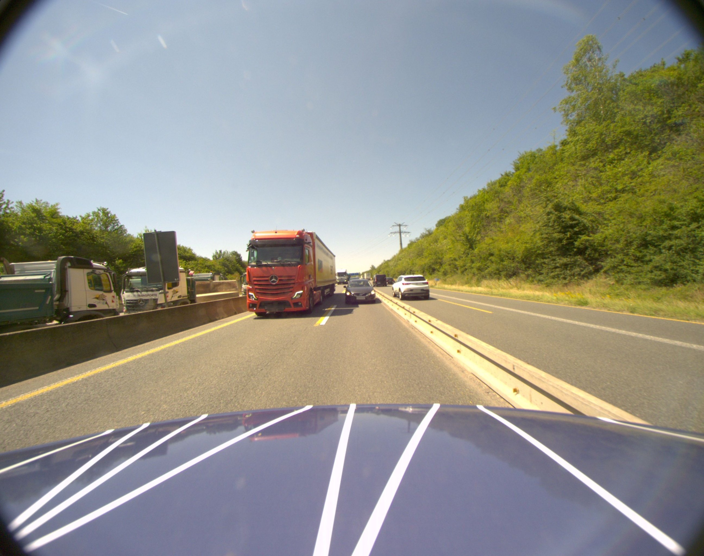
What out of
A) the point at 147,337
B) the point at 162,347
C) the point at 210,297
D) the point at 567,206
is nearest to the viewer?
the point at 162,347

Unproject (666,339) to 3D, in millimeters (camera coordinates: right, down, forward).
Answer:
(7168, 1336, 5663)

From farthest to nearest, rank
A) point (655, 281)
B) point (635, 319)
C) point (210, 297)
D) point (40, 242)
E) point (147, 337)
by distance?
point (40, 242)
point (210, 297)
point (655, 281)
point (635, 319)
point (147, 337)

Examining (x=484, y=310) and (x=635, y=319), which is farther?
(x=484, y=310)

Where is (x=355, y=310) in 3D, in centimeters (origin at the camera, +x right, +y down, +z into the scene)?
(12, 151, 1254)

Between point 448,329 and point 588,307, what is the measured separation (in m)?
7.40

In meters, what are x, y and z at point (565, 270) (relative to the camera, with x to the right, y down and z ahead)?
(12.70, -0.63, 14.78)

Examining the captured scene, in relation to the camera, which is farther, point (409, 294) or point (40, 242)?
point (40, 242)

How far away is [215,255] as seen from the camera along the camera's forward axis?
6521cm

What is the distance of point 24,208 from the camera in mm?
27078

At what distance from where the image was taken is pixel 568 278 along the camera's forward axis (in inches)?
577

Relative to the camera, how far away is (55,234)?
26.6m

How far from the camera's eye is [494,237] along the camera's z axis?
27.3 m

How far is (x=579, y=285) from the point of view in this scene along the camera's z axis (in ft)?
45.7

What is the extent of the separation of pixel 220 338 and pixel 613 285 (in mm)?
17781

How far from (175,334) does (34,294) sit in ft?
14.2

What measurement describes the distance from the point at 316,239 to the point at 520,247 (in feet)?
49.2

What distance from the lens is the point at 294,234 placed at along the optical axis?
34.0ft

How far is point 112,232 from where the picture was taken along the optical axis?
33.3 meters

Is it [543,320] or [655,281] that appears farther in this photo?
[655,281]

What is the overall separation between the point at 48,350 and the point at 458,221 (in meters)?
44.1

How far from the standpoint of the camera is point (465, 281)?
2712 centimetres

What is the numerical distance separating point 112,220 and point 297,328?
40.4 metres
